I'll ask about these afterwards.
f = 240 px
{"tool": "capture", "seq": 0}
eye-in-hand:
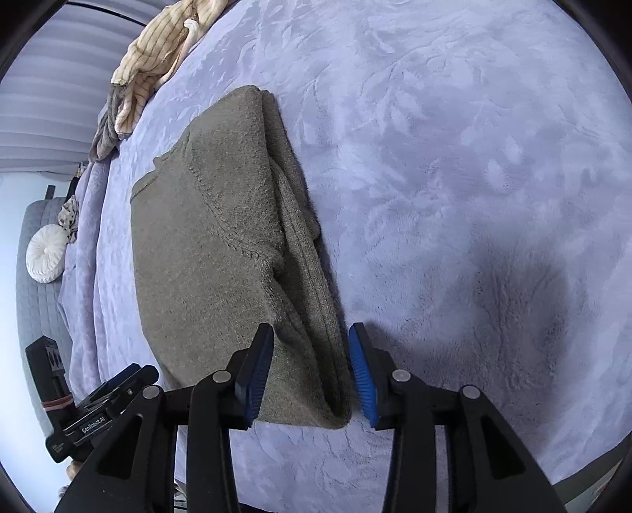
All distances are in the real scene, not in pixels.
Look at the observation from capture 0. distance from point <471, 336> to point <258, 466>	22 cm
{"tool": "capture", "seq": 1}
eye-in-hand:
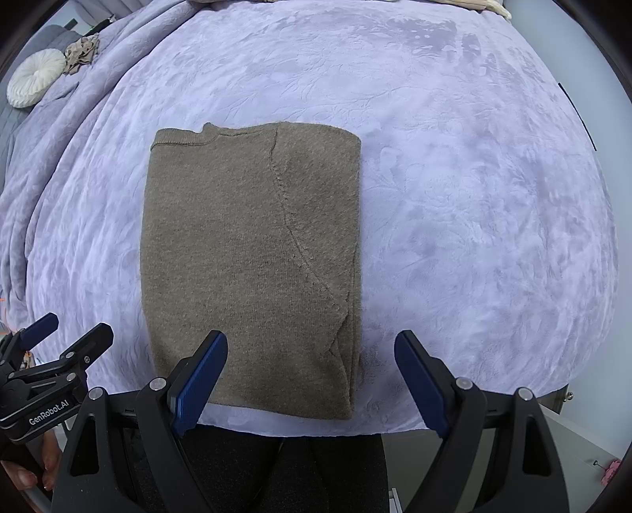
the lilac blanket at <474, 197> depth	23 cm
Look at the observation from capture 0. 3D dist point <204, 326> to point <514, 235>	21 cm
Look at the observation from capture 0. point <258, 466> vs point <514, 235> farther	point <258, 466>
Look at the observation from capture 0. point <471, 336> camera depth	10 cm
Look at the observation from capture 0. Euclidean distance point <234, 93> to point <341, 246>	16 cm
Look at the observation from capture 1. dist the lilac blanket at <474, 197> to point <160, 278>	35 cm
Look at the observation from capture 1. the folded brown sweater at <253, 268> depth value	21 cm
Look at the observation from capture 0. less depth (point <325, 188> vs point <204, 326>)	point <325, 188>
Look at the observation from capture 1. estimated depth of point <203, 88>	27 cm
